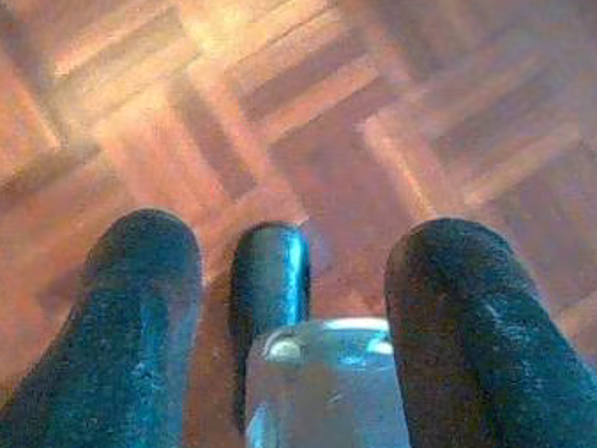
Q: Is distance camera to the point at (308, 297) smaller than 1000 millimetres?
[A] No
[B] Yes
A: B
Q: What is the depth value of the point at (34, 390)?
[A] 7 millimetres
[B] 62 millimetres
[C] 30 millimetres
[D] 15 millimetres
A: B
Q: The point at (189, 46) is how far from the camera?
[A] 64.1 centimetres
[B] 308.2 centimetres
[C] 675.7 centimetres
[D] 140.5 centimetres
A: A
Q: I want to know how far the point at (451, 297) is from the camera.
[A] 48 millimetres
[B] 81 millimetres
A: B
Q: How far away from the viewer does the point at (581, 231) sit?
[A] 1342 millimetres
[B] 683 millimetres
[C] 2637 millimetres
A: B
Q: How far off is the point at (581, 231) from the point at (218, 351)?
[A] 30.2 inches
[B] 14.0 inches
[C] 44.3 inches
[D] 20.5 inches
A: B
